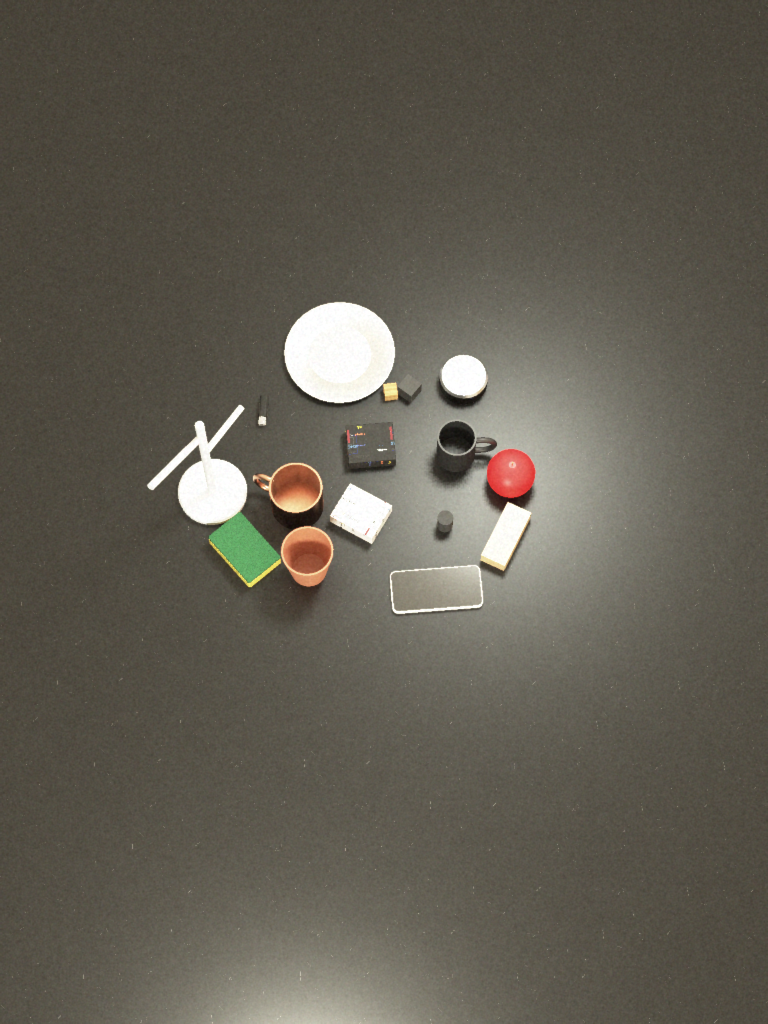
What's the camera depth reading for the plate located at x=339, y=352? Report lengths in meters. Number only.
Answer: 3.84
please estimate depth for the mug located at x=294, y=495
Report lengths in meters. Number only.
Answer: 3.74
Give me the range from the camera to the phone located at x=436, y=589. Report lengths in meters. Number only.
Answer: 3.68
What's the distance from my viewpoint to the surface at x=445, y=374? Report lengths in meters. Number only.
Answer: 3.79
What is the distance between the camera and the sponge located at x=244, y=549? Report lengths in meters. Number only.
Answer: 3.68
Tell me how far into the scene the surface at x=358, y=508 sits, measured from the camera. Report lengths in meters. Number only.
Answer: 3.71
Tell me the distance from the camera to the surface at x=338, y=432. Report lengths in meters. Number only.
Answer: 3.79
